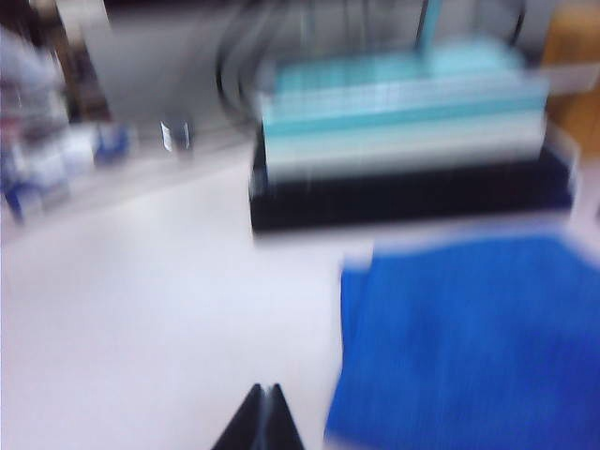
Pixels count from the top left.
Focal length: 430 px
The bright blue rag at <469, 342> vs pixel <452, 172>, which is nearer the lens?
The bright blue rag at <469, 342>
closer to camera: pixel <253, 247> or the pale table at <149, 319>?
The pale table at <149, 319>
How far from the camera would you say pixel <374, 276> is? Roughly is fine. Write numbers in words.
Thirty-four centimetres
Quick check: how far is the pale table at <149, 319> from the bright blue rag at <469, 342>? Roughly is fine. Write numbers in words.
Twenty-four centimetres
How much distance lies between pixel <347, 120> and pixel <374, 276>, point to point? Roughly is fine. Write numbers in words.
Fifteen centimetres
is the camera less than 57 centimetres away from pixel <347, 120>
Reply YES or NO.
YES
